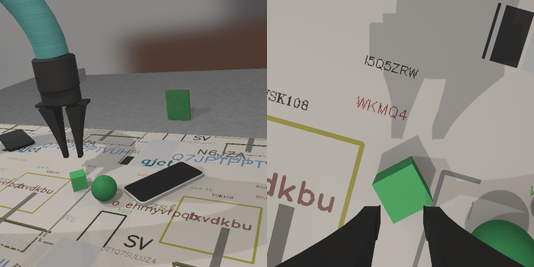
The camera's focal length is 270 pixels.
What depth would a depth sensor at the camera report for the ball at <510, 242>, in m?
0.161
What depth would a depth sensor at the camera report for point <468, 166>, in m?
0.197
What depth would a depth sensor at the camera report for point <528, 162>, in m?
0.195
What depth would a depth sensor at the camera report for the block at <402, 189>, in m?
0.170
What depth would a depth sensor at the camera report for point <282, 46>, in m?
0.192
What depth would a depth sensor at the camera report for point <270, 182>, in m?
0.201
